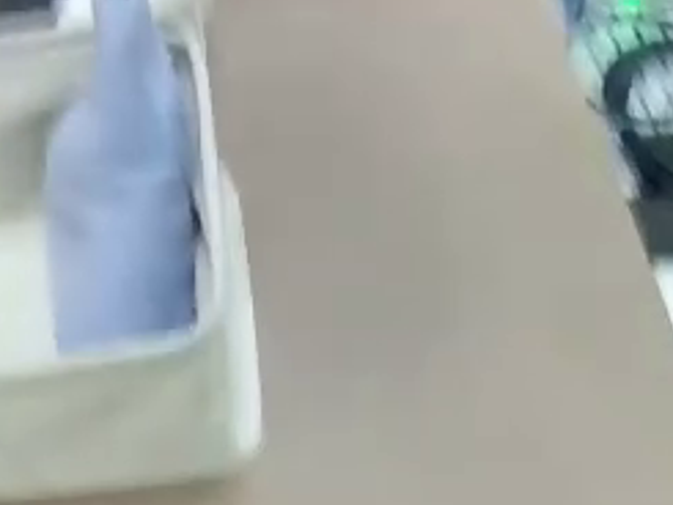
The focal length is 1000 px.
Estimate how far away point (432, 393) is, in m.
0.584
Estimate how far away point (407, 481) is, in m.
0.554
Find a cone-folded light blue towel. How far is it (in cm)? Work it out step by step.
Location: (119, 215)
Edges: (48, 163), (191, 155)
Size in the image = sqrt((191 - 48)^2 + (163 - 155)^2) = 143 px
Real size ≈ 8.0 cm
Distance from the camera = focal length * real size / size in the image = 1000 * 8.0 / 143 = 55.9 cm
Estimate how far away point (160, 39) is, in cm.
52.0
